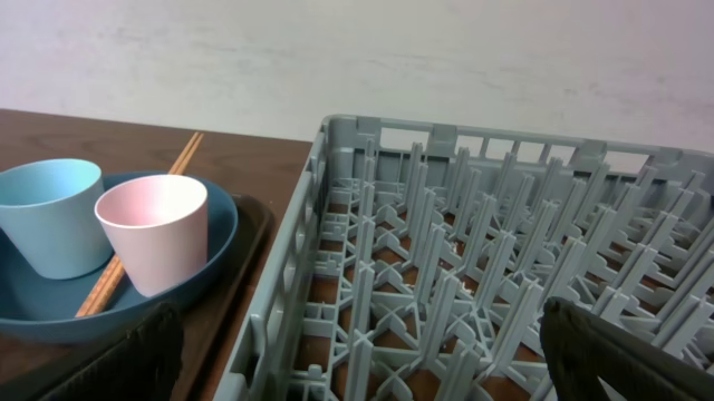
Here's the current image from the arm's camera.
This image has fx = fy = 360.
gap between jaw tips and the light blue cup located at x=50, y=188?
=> about 34.2 cm
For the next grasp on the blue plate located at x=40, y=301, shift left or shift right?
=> left
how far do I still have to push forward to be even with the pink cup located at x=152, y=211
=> about 20.1 cm
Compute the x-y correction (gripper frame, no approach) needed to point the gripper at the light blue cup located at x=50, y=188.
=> 26.4 cm left, then 5.0 cm down
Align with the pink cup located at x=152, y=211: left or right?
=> left
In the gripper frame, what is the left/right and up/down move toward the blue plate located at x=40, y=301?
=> 25.0 cm left, then 12.2 cm down
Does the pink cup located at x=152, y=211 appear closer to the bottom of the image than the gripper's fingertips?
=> no
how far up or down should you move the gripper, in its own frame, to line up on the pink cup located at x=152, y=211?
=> 6.5 cm down
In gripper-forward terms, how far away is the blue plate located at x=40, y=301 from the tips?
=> about 15.2 cm
